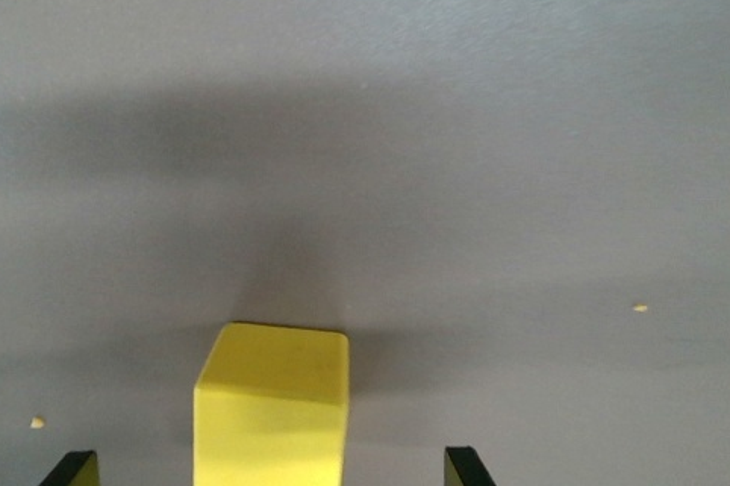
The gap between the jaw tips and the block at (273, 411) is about 28 mm.
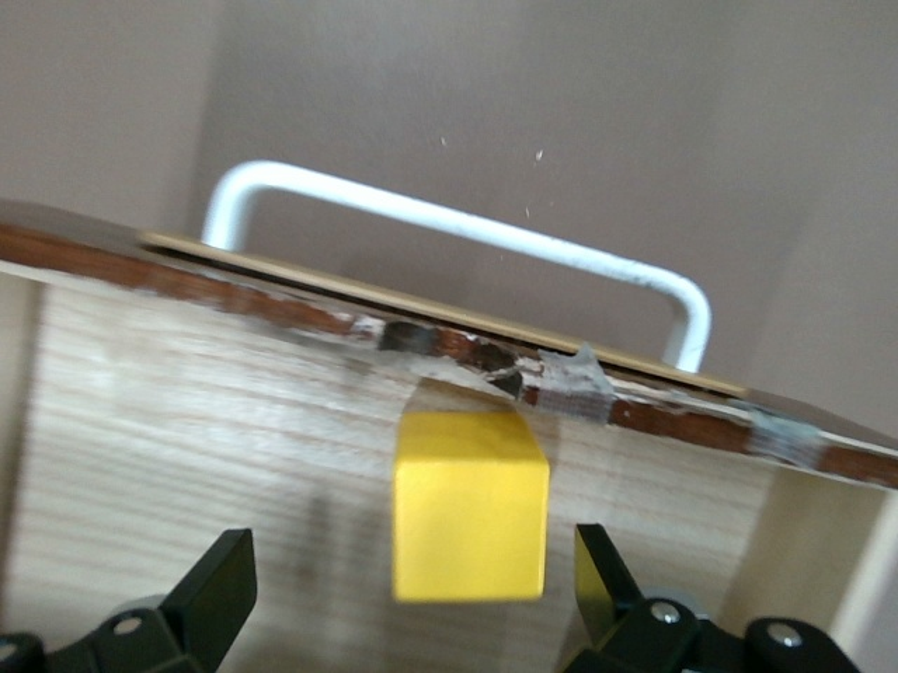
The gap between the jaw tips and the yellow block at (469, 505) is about 26 mm.
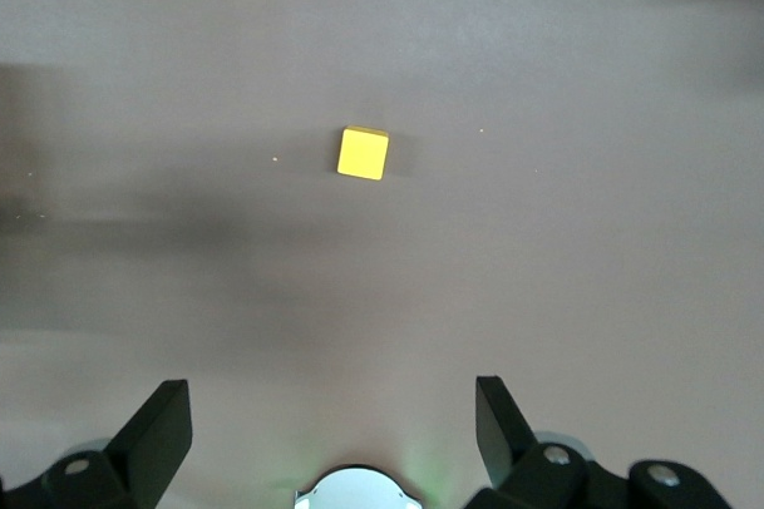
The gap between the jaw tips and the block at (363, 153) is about 386 mm.
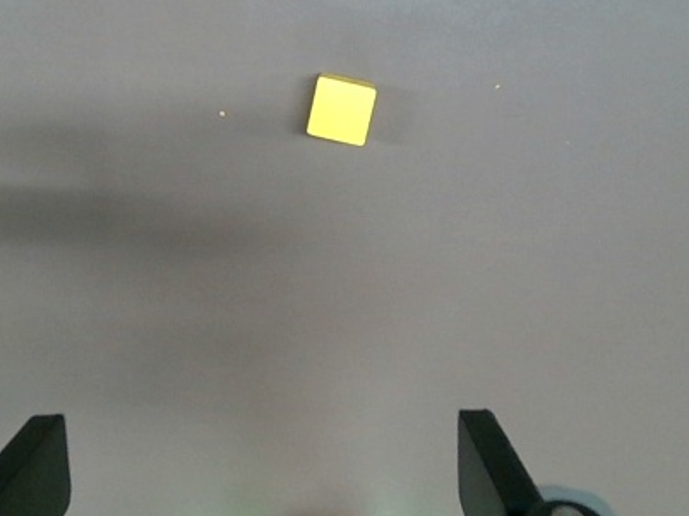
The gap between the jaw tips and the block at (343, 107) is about 406 mm.
